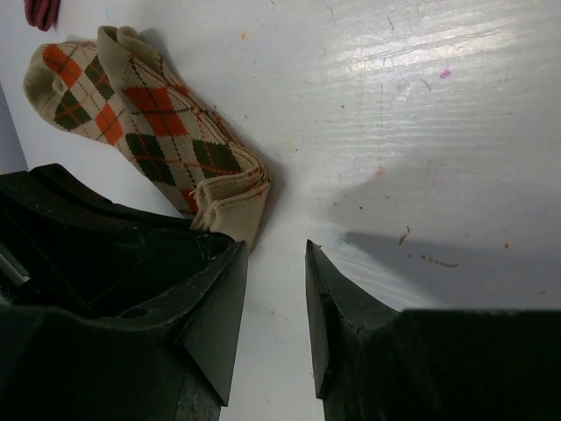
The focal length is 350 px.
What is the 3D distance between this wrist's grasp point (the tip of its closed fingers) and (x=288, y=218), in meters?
0.032

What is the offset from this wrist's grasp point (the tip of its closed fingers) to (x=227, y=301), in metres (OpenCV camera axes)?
(-0.014, 0.011, -0.040)

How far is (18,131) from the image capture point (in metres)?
0.504

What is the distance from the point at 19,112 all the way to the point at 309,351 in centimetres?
51.7

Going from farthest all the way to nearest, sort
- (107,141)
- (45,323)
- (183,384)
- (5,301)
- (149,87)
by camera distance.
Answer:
(107,141), (149,87), (5,301), (183,384), (45,323)

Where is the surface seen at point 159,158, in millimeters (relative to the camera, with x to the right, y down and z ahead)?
(-84, -33, 227)

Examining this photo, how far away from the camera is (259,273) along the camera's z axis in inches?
8.19

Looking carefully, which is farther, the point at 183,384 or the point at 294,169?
the point at 294,169

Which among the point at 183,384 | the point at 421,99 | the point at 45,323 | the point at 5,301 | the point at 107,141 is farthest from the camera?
the point at 107,141

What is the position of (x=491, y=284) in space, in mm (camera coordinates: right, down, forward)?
(72, 27, 120)

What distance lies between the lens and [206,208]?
176mm

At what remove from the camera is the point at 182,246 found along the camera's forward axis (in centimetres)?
18.5

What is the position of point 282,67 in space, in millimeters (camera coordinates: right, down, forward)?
(-2, -63, 153)

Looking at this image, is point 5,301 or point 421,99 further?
point 5,301

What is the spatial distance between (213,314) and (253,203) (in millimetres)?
88

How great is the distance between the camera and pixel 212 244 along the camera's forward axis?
0.186 m

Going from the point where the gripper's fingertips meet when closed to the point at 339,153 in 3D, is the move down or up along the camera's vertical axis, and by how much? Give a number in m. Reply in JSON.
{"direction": "up", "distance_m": 0.042}

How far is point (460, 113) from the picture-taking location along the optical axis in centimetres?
11.1

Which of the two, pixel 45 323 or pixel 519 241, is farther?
pixel 519 241

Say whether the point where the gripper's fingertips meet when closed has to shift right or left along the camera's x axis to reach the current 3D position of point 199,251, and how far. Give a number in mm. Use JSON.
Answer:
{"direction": "left", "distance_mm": 42}

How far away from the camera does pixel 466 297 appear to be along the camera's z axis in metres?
0.127

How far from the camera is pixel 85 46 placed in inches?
9.49

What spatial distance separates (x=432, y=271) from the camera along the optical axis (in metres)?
0.133

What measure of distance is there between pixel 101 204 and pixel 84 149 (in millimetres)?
187

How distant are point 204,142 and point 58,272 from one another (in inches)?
3.87

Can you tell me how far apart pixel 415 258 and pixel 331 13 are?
0.100 metres
